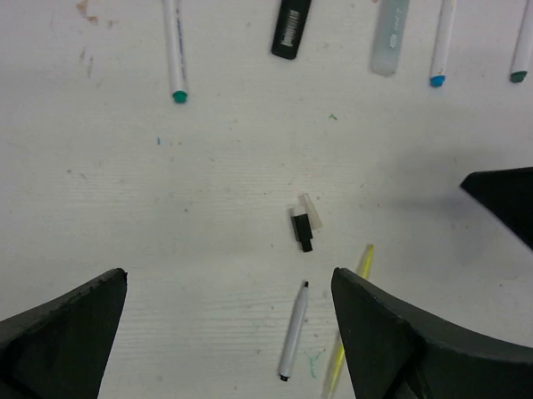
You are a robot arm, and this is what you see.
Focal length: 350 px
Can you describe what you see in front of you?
I'm looking at a whitish surface with some marks and specks on it. Several pens or markers are scattered across it, mostly along the far side, with a small black and clear piece near the middle. Dark gripper fingers reach in from the near edge, and another dark shape pokes in from the right.
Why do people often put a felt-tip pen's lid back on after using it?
It keeps the tip from drying out.
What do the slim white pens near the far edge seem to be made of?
They seem to be made of plastic.
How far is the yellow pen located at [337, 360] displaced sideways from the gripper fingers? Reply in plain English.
For the yellow pen located at [337, 360]: 86 millimeters to the right.
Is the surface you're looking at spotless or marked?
It's marked, with small specks and a few coloured scribbles.
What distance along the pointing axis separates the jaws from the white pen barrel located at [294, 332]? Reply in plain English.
47 millimeters from the fingertips.
